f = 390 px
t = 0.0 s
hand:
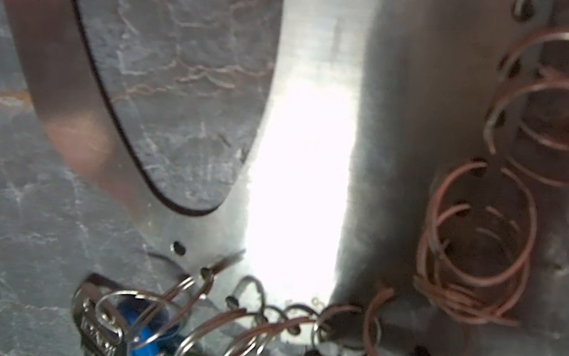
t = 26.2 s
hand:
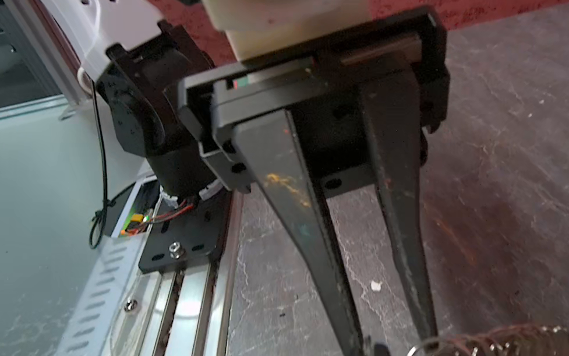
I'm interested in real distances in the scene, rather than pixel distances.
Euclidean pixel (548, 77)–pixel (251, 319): 410 millimetres
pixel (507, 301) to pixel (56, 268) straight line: 389 millimetres
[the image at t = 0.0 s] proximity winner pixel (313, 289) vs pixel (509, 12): pixel (509, 12)
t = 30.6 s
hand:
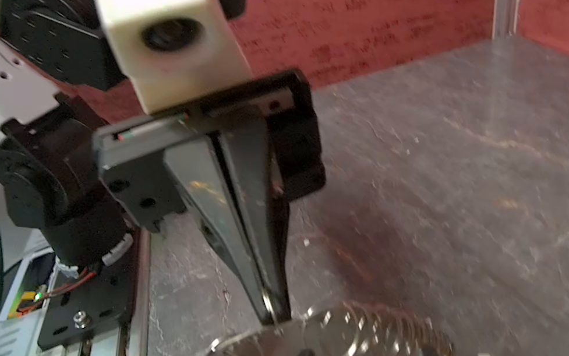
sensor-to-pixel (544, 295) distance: 293 millimetres
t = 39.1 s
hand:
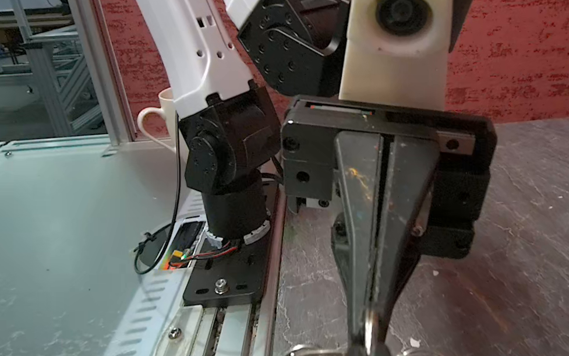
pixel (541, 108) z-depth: 678 millimetres
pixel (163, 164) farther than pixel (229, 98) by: 279 millimetres
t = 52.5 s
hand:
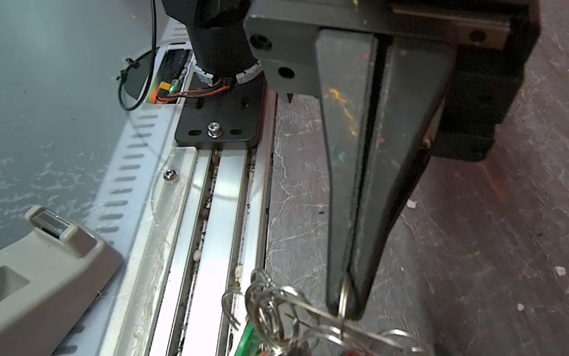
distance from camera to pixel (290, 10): 129 millimetres
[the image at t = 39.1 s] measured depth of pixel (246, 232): 427 millimetres
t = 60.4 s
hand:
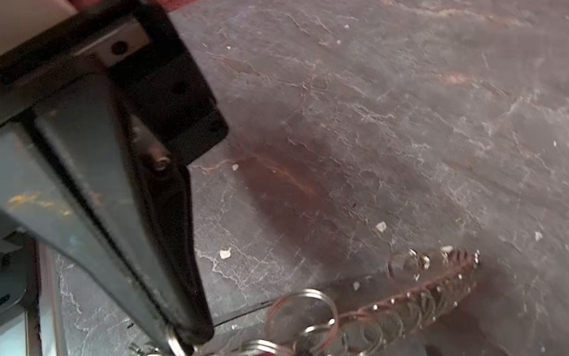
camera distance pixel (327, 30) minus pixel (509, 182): 189 millimetres
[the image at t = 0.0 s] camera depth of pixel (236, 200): 102 millimetres
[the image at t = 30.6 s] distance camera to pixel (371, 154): 501 millimetres
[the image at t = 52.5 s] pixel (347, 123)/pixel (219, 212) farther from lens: pixel (219, 212)
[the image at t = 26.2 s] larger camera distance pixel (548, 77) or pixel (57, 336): pixel (548, 77)
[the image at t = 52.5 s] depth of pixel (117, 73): 427 millimetres
